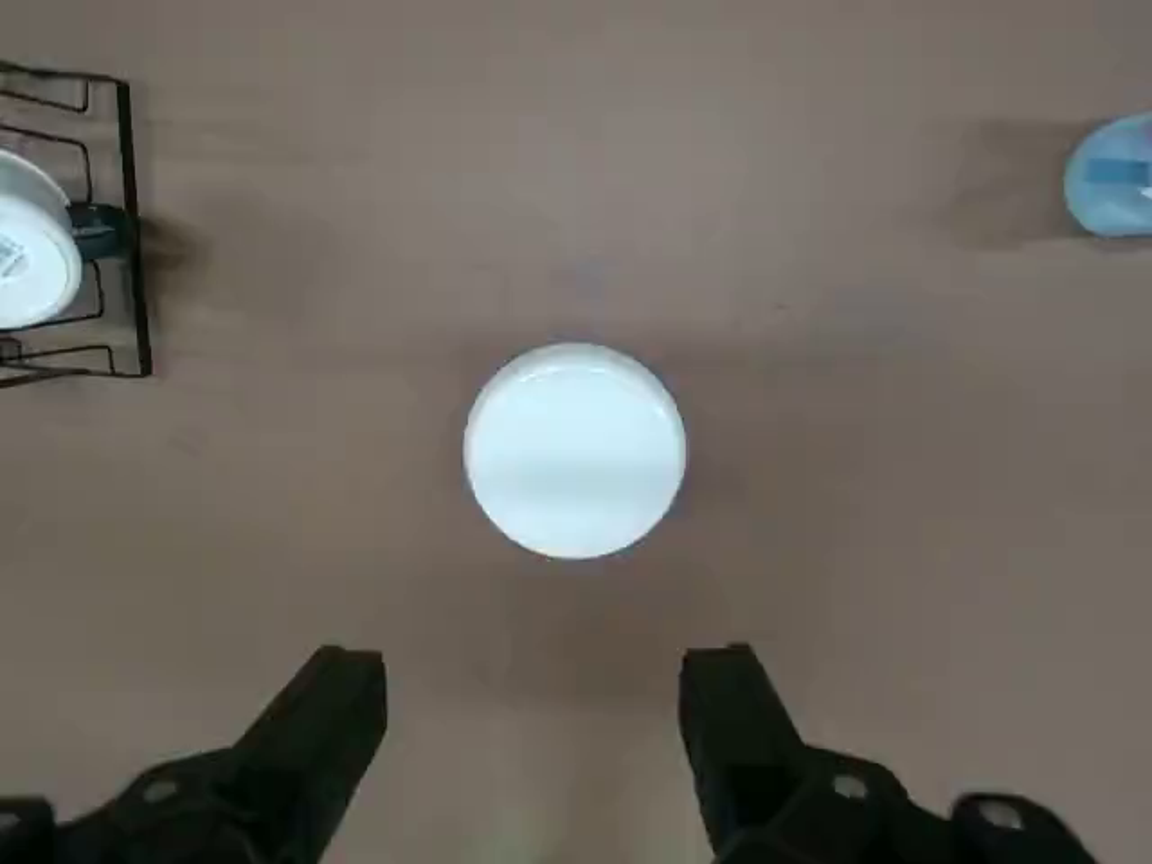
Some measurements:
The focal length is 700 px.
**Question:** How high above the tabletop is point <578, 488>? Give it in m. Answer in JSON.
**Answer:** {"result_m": 0.028}

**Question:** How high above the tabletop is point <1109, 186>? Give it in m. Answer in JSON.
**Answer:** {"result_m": 0.034}

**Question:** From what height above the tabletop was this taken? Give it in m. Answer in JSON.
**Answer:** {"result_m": 0.556}

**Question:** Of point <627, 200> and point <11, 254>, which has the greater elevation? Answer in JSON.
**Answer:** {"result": "point <11, 254>"}

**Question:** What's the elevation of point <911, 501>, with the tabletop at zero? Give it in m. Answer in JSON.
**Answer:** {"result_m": 0.000}

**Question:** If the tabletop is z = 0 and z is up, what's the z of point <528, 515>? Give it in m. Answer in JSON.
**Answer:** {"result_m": 0.027}

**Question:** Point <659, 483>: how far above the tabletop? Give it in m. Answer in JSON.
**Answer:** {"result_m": 0.027}

